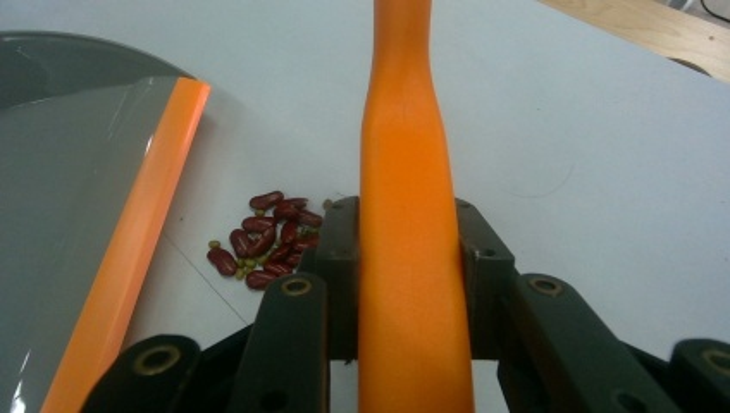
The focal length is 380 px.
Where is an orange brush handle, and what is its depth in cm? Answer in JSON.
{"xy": [414, 357], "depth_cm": 7.2}
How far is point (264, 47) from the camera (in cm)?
25.6
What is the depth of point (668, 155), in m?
0.21
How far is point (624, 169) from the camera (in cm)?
20.5
